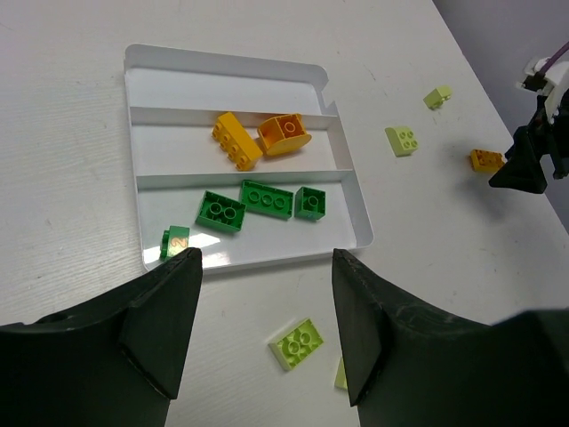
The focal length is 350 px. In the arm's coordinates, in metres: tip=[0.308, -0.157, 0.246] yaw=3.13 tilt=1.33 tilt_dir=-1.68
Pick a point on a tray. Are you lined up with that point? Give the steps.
Tray: at (179, 89)
Spot straight below the gripper: (183, 321)
Gap right in the picture: about -0.041 m
Gap up in the picture: about 0.271 m
Picture right, in the arm's axes = (cos(yaw), sin(yaw)) = (cos(3.13), sin(3.13)) = (-1.000, 0.012)
Picture up, in the arm's axes = (-sin(yaw), cos(yaw)) = (-0.012, -1.000)
Move = gap right * picture right + gap up * picture up = -0.041 * (-1.000, 0.012) + 0.271 * (-0.012, -1.000) = (0.038, -0.271) m
Target = tip + move = (0.308, -0.157) + (0.038, -0.271) = (0.346, -0.428) m
Length of the move = sqrt(0.038^2 + (-0.271)^2) = 0.274 m
Lined up (within 0.02 m)? 0.274 >= 0.02, so no
